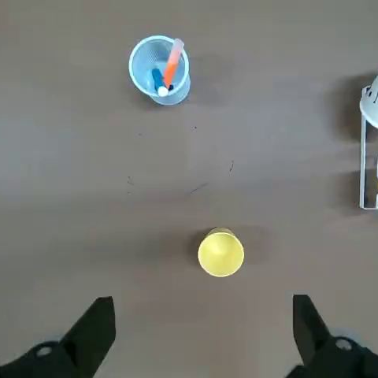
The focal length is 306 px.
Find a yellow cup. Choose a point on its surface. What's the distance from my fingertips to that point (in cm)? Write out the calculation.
Where the fingertips would meet: at (206, 297), depth: about 15.6 cm
Yellow cup: at (221, 252), depth: about 53.4 cm
Forward = object depth - fingertip depth = 53.4 - 15.6 = 37.8 cm
Right of the fingertips: about 0.6 cm
Down from the fingertips: about 5.4 cm
Total distance = sqrt(forward^2 + right^2 + down^2) = sqrt(37.8^2 + 0.6^2 + 5.4^2) = 38.2 cm
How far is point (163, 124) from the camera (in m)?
0.560
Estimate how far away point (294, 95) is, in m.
0.556
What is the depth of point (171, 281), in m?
0.596
